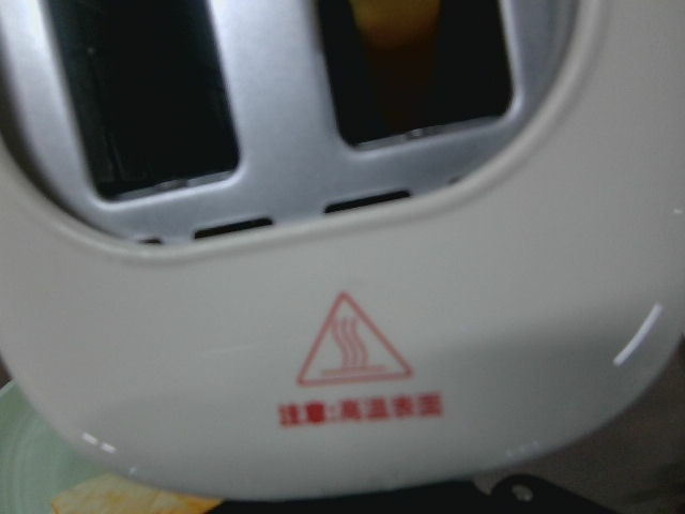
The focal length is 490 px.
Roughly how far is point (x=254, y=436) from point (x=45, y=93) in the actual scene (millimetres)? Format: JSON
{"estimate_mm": 66}
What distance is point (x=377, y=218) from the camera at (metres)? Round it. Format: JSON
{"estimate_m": 0.07}
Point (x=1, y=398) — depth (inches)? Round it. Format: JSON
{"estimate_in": 10}
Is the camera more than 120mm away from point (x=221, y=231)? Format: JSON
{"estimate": false}
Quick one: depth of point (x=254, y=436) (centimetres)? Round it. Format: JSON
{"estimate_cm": 8}
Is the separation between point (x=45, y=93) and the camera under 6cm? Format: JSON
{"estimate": false}
